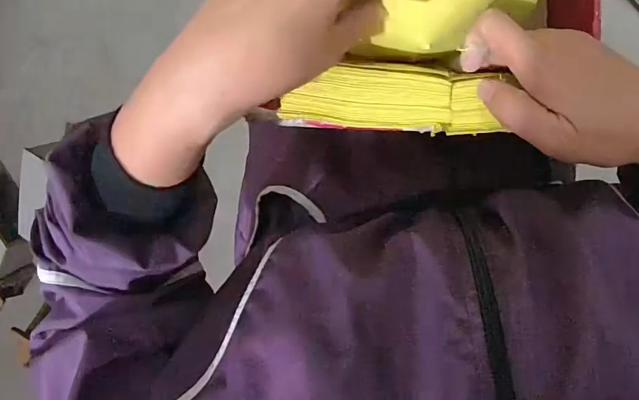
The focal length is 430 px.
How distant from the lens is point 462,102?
26.3 centimetres

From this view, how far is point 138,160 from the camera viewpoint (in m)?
0.197

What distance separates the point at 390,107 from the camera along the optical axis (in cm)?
26.7

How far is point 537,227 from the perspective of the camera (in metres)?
0.225

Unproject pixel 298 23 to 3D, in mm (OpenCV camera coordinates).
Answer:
(-11, -77, 179)

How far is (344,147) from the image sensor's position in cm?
39.3

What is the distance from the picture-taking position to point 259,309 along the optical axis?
0.733 ft

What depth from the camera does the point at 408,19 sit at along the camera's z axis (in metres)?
0.256

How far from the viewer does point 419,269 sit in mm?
223

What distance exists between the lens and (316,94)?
26.9cm
